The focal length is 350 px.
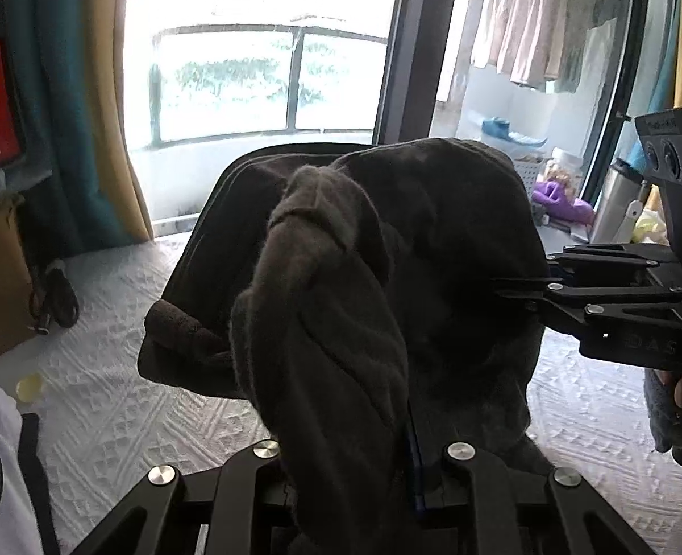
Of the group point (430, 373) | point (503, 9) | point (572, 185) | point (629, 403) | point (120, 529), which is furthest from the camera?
point (503, 9)

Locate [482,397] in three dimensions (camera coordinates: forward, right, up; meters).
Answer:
(0.139, 0.062, -0.053)

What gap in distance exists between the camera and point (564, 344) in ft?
1.020

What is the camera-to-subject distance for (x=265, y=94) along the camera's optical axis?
5.614 ft

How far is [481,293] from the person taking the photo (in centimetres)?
15.3

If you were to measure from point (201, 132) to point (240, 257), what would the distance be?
1.864 meters

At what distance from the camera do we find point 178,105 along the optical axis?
4.946ft

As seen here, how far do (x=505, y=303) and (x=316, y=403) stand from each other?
0.350 ft

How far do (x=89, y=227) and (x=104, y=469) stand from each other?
0.278 metres

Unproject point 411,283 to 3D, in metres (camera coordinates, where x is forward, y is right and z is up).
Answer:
(0.144, 0.029, -0.002)

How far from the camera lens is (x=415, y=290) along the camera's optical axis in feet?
0.473

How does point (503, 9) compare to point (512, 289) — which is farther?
point (503, 9)

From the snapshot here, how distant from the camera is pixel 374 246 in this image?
10.5 cm

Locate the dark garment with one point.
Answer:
[397, 272]

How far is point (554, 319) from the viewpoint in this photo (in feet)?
0.404

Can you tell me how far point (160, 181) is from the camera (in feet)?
5.141

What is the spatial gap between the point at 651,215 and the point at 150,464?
2.585 feet

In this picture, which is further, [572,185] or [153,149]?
[153,149]
